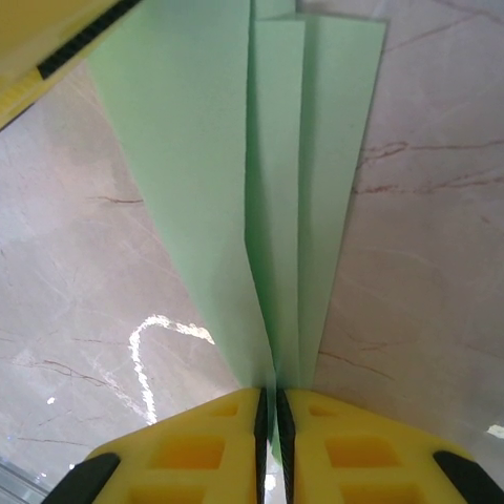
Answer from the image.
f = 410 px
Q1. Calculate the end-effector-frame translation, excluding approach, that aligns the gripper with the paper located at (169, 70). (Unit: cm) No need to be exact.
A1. Lining up the fingers on the paper located at (169, 70) means moving them 2 cm to the left and 7 cm up.

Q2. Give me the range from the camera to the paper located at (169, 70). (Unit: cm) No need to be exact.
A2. Measured from the camera, the paper located at (169, 70) is 6 cm away.

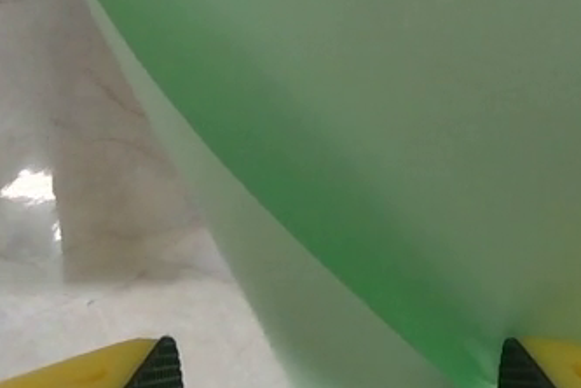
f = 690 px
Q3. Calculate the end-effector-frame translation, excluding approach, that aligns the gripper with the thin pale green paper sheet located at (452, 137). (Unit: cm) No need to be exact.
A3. Lining up the fingers on the thin pale green paper sheet located at (452, 137) means moving them 2 cm to the right and 2 cm up.

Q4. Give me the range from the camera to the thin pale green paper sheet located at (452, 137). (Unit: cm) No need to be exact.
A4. Measured from the camera, the thin pale green paper sheet located at (452, 137) is 10 cm away.

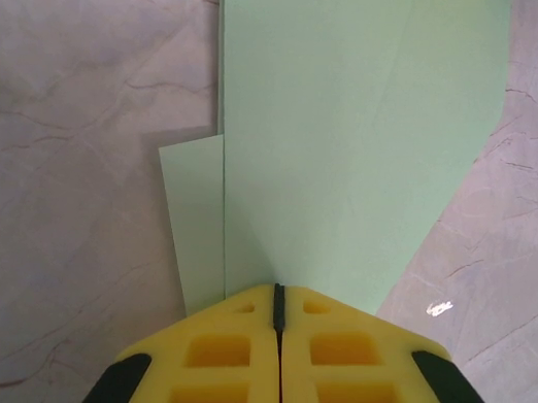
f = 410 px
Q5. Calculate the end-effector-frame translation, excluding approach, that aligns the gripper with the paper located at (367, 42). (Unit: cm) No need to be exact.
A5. Lining up the fingers on the paper located at (367, 42) means moving them 2 cm to the right and 5 cm up.

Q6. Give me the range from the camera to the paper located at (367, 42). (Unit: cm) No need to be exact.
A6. Measured from the camera, the paper located at (367, 42) is 10 cm away.

